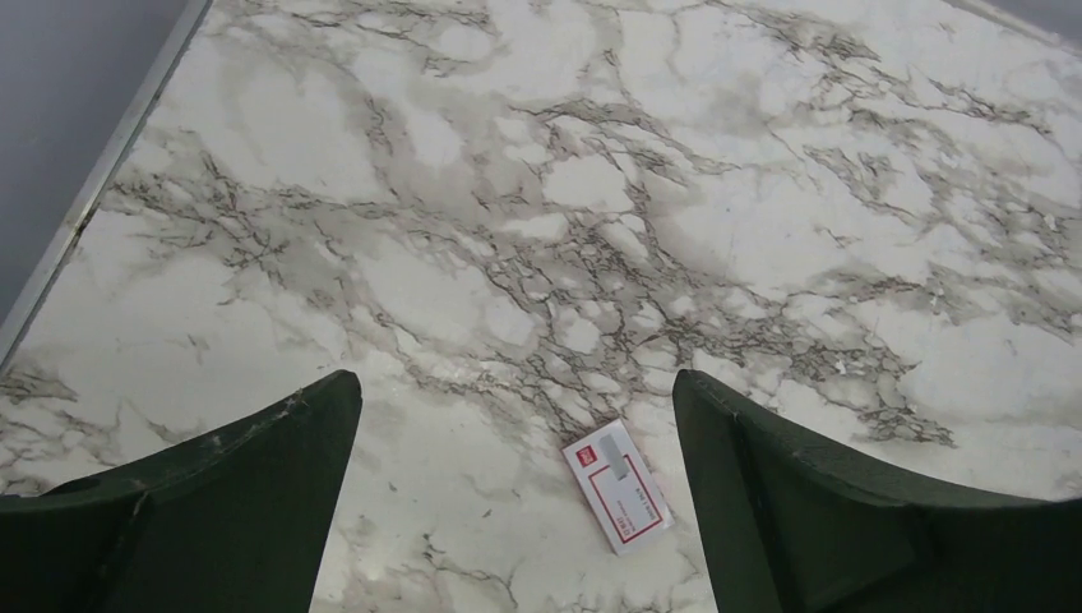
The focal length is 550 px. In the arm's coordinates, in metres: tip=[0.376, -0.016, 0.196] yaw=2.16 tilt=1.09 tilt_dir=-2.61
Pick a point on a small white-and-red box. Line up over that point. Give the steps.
Small white-and-red box: at (606, 462)
Going straight down, the gripper lands at: (492, 411)
Error right in the image ≈ 0.066 m
Error up in the image ≈ -0.029 m
Image right, in the arm's axes = (cos(yaw), sin(yaw)) = (cos(2.16), sin(2.16)) = (-0.556, 0.831)
Image up, in the arm's axes = (-sin(yaw), cos(yaw)) = (-0.831, -0.556)
Move = error right · image right + error up · image up = 0.066 · (-0.556, 0.831) + (-0.029) · (-0.831, -0.556) = (-0.013, 0.071) m
Target = tip + move = (0.376, -0.016) + (-0.013, 0.071) = (0.363, 0.055) m
Distance to move = √((-0.013)² + 0.071²) = 0.072 m
Lined up already (within 0.02 m)? 0.072 ≥ 0.02, so no
